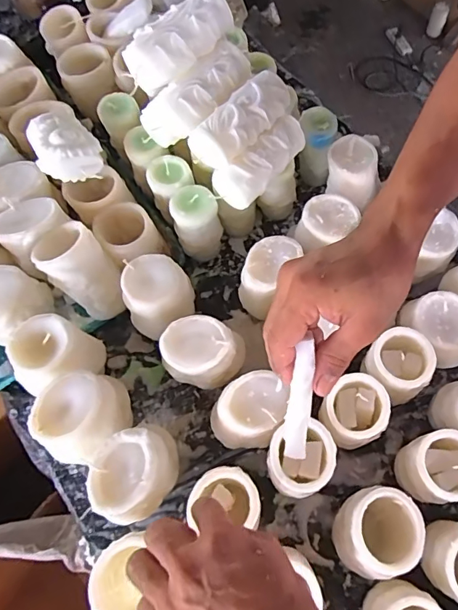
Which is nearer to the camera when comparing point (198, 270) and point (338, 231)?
point (338, 231)

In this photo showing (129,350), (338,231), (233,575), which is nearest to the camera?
(233,575)

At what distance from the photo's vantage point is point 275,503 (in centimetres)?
47.9

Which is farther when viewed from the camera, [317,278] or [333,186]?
[333,186]

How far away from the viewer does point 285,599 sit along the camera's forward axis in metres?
0.275

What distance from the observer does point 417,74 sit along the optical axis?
1475 mm

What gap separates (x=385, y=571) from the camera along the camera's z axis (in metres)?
0.350

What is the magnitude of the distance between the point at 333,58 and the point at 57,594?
69.19 inches

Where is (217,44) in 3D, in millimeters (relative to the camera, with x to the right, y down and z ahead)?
(-5, -279, 458)

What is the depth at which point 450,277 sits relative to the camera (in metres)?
0.475

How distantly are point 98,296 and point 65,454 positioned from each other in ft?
0.534

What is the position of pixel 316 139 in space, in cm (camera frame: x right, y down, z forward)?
(11.4, -20.6, 52.0)

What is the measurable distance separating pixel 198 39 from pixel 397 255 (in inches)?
12.24

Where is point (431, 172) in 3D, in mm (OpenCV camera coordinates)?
(155, -101, 308)

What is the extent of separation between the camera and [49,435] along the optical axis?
1.385 ft

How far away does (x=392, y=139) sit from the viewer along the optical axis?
144.5cm

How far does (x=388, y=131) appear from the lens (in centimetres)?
144.8

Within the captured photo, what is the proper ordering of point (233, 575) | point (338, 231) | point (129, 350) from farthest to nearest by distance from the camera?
point (129, 350) > point (338, 231) > point (233, 575)

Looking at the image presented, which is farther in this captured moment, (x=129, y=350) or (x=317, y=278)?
(x=129, y=350)

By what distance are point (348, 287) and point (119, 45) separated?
546 mm

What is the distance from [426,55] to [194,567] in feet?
5.976

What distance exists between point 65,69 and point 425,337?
0.582 metres

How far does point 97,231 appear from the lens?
0.535m
